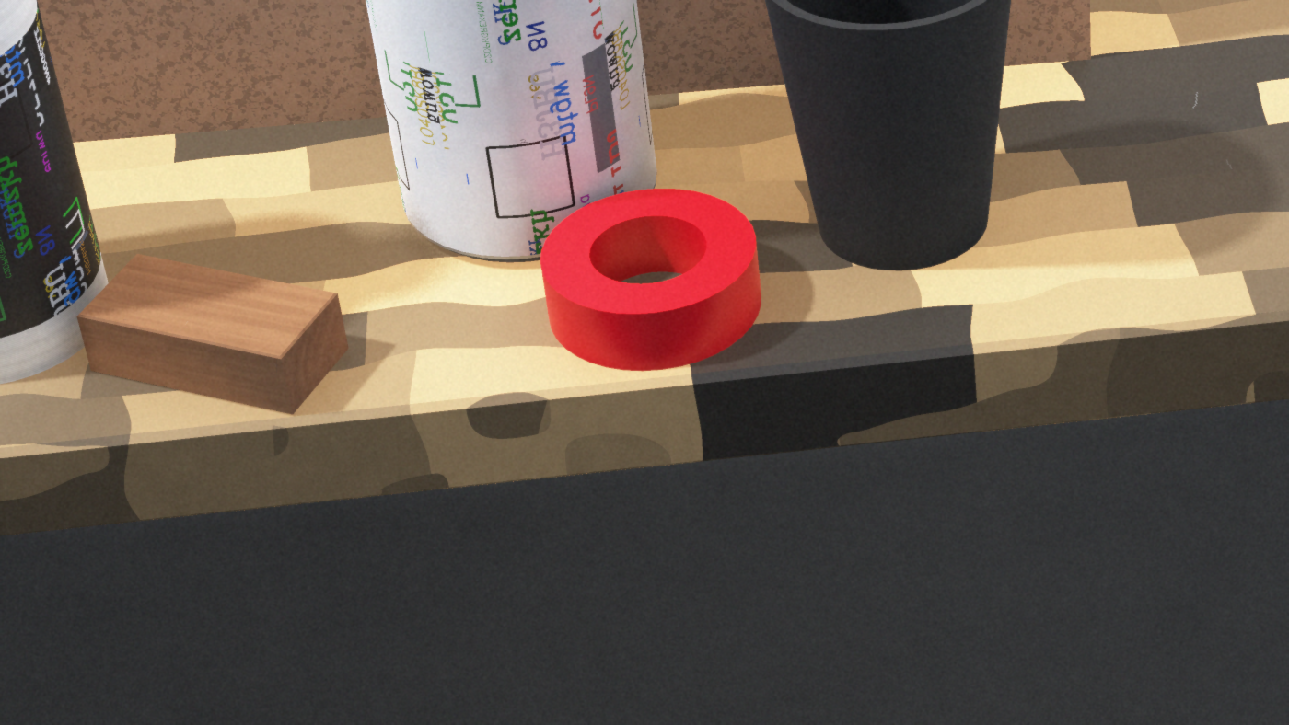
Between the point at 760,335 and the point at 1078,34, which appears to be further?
the point at 1078,34

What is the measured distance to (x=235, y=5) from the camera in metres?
0.93

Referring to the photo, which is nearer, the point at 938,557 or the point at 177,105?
the point at 177,105

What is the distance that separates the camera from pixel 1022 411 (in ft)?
2.75

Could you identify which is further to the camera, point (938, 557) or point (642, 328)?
point (938, 557)

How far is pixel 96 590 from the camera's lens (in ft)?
5.84

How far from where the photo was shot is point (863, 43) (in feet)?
2.63

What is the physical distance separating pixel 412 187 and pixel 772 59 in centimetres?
12.5

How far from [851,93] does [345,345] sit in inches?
6.09

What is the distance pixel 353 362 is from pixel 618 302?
78 millimetres

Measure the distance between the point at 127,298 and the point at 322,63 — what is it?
122 mm

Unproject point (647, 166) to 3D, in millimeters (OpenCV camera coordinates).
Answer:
(1, -56, 885)

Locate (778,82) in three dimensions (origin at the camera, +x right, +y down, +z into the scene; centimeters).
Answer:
(4.0, -8.4, 93.9)

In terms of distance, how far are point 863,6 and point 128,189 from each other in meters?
0.23

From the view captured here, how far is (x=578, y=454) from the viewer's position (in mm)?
841

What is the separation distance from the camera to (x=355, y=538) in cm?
179.2

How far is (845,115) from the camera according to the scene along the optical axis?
2.698 ft

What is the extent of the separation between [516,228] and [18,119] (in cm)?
14.0

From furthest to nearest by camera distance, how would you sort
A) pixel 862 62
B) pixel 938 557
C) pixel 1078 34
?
1. pixel 938 557
2. pixel 1078 34
3. pixel 862 62

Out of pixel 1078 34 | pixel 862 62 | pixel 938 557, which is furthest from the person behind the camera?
pixel 938 557

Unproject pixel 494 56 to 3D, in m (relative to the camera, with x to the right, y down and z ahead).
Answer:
(-0.040, -0.082, 0.833)

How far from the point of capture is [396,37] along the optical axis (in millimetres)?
843

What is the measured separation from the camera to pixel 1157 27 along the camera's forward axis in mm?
943
